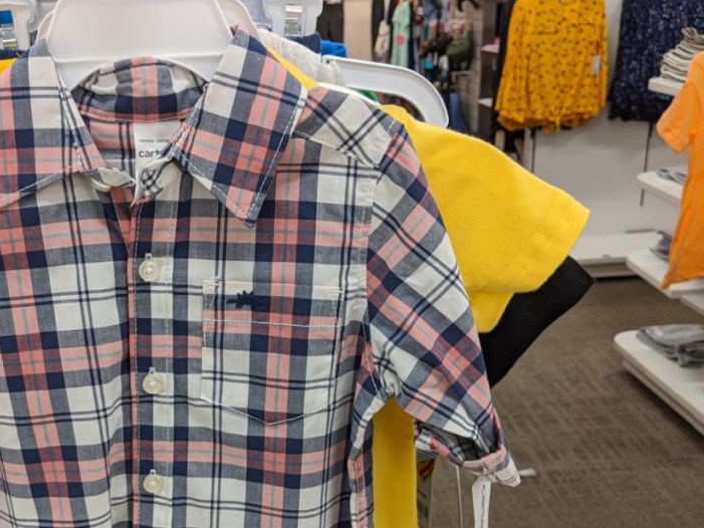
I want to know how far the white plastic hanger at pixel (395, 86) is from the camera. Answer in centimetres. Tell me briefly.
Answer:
Its depth is about 67.9 centimetres.
